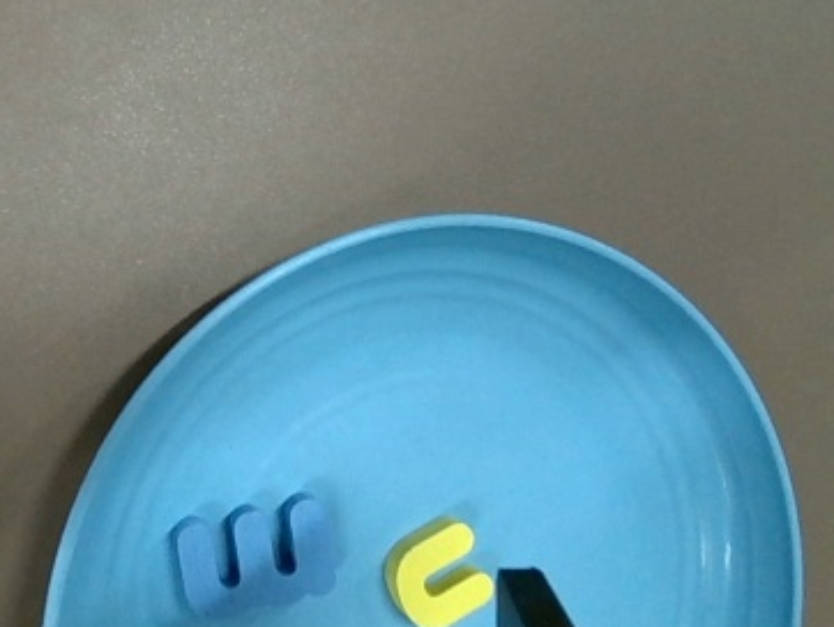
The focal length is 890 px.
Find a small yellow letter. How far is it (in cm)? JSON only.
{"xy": [443, 588], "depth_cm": 22.3}
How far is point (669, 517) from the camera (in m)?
0.243
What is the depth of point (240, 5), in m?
0.222
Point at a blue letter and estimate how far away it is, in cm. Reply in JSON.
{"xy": [249, 558], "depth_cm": 20.9}
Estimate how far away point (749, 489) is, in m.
0.239
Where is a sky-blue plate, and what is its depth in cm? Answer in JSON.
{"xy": [427, 524], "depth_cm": 22.7}
